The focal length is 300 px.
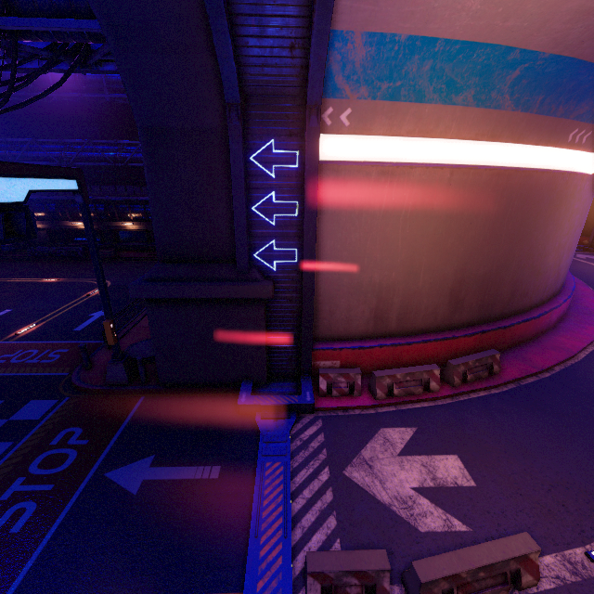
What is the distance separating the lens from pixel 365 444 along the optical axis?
8.69 m

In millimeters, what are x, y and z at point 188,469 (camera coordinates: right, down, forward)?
(-2854, 4545, 7840)

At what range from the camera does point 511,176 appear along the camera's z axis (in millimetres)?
10898

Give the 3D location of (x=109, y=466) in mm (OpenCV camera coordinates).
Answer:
(-4969, 4500, 7891)

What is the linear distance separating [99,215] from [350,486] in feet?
116

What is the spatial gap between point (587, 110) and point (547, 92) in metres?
2.67

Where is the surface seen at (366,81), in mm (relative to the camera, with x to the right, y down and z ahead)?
(1838, -5736, 7895)

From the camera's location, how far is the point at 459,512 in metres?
6.88

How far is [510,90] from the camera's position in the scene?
28.5 feet

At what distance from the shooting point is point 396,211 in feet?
33.3

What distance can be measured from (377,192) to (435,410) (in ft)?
24.8

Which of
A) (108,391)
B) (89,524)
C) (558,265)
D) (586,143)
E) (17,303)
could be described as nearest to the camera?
(89,524)

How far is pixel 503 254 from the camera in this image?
40.1ft

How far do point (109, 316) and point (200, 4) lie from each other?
9041 millimetres

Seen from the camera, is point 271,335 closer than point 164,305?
No

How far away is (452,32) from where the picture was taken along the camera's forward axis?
699cm

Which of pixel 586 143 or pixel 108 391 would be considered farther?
pixel 586 143

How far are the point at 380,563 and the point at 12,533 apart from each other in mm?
7642

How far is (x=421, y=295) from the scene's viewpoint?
1156 centimetres

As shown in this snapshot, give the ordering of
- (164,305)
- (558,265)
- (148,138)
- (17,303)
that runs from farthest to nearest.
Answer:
(17,303), (558,265), (164,305), (148,138)

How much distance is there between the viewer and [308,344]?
10562 millimetres

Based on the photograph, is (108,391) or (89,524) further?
(108,391)

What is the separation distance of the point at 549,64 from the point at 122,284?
82.2 ft
